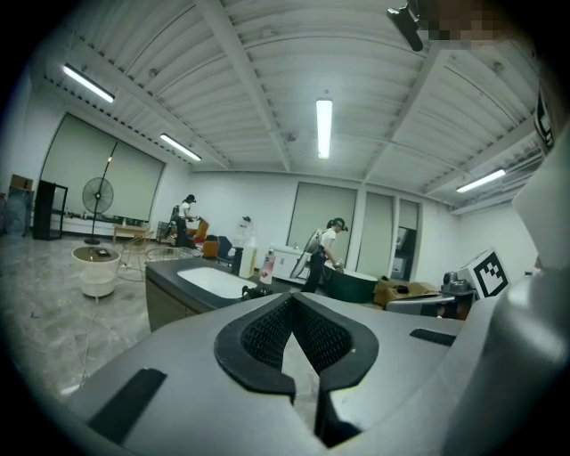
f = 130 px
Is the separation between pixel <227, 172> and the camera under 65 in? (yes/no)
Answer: no
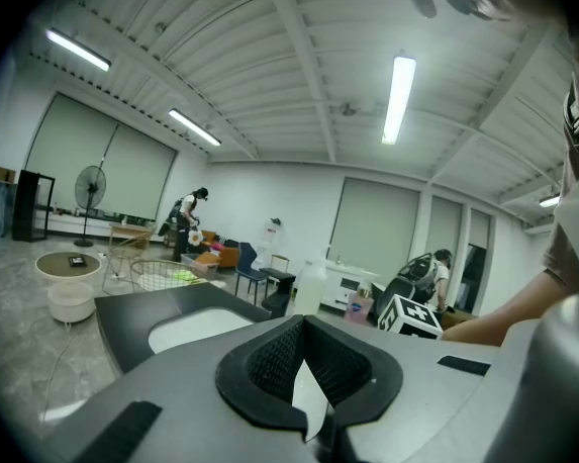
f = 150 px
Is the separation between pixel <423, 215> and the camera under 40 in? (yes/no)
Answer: no
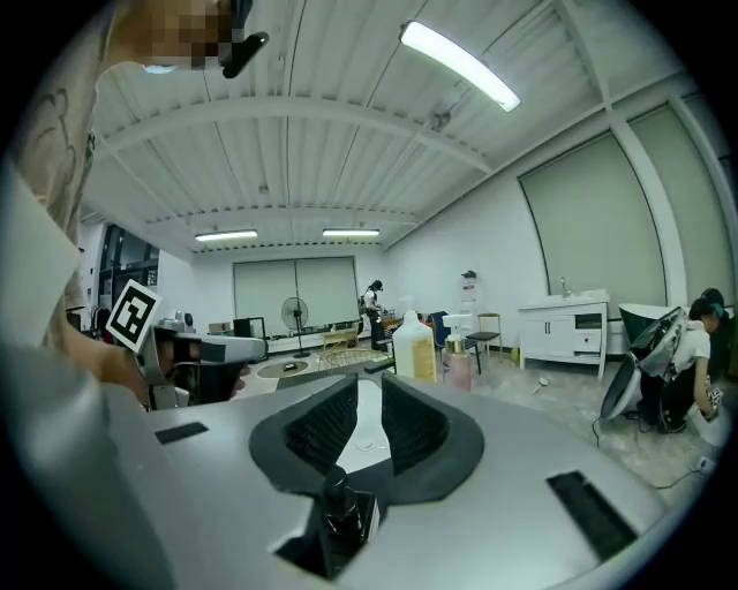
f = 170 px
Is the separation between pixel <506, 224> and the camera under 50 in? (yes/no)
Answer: no
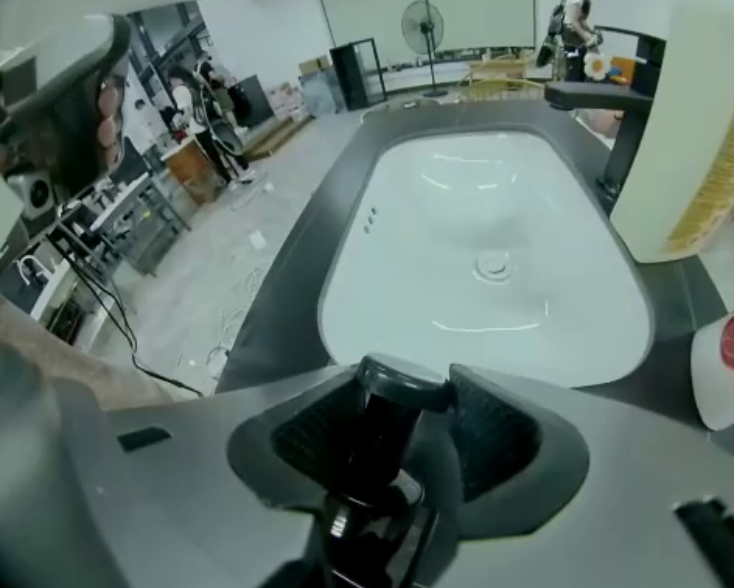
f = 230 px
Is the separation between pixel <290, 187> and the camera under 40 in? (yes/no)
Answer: no
